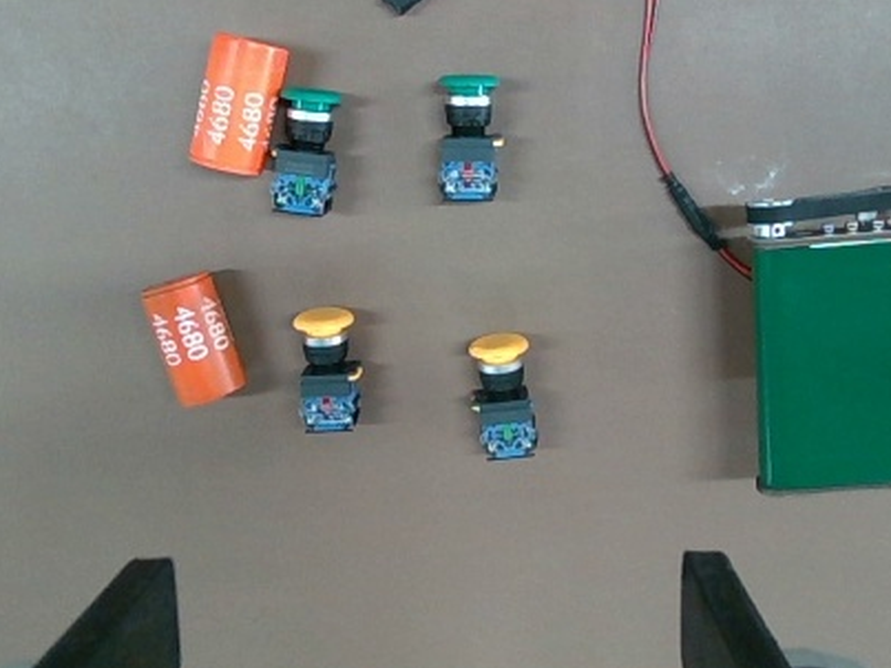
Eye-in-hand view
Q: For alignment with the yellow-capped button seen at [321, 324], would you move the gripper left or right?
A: left
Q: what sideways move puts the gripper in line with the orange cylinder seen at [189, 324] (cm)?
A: left: 18.1
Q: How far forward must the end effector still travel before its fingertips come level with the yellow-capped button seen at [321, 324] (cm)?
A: 38.7
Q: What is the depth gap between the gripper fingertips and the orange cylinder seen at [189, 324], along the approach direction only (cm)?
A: 37.9
